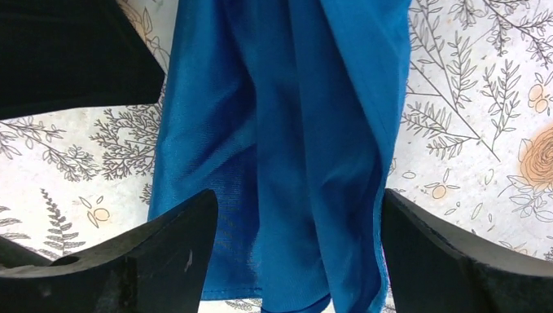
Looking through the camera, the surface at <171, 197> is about 16 centimeters away.
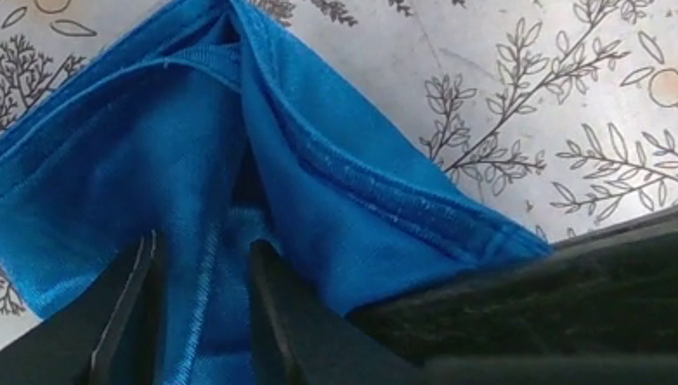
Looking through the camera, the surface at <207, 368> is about 15 centimeters away.
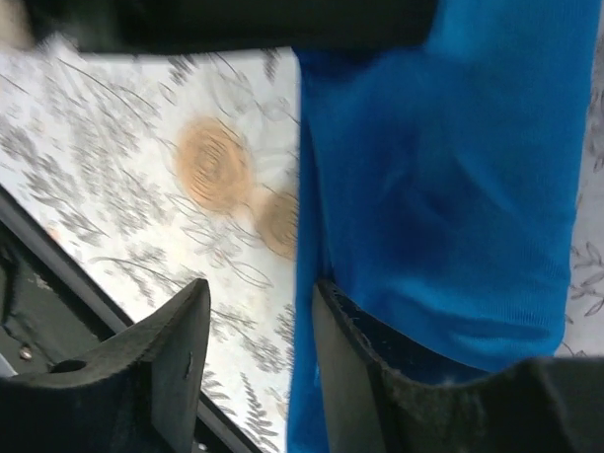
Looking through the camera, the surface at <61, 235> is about 24 centimeters away.
